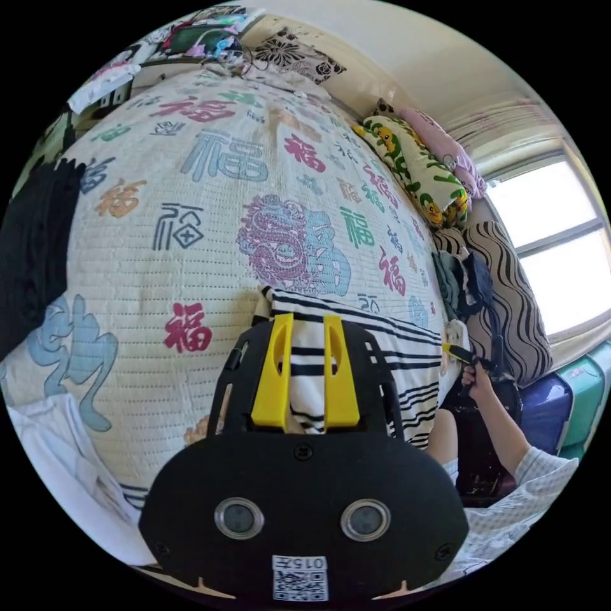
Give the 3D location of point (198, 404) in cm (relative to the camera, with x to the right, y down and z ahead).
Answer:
(-11.6, 9.9, 15.6)

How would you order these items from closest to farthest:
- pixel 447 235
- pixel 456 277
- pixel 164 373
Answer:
pixel 164 373
pixel 456 277
pixel 447 235

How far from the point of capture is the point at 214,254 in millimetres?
192

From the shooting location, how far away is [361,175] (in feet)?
1.68

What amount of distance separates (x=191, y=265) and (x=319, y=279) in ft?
0.60

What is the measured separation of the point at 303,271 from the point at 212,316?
5.70 inches

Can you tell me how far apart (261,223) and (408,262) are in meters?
0.50

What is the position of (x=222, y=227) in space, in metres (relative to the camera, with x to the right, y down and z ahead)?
(-0.110, -0.110, 0.204)

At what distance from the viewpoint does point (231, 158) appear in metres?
0.23

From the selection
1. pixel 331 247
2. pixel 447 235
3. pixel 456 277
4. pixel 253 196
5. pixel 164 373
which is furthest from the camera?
pixel 447 235

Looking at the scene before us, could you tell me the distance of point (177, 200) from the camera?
171mm

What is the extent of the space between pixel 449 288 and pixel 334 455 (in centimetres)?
101.4

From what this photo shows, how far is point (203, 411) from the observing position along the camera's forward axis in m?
0.16

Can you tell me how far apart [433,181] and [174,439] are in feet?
4.76

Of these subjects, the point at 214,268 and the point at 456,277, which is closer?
the point at 214,268

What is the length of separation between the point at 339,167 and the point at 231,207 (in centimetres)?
42.1

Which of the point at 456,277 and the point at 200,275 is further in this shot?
the point at 456,277

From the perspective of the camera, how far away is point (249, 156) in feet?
0.84

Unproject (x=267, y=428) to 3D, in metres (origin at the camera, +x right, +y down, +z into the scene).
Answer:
(-0.016, 0.046, 0.061)

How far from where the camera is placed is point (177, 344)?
15.4 cm

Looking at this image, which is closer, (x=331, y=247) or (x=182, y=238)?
(x=182, y=238)

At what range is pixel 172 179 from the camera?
16.8 cm

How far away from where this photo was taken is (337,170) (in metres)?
0.42
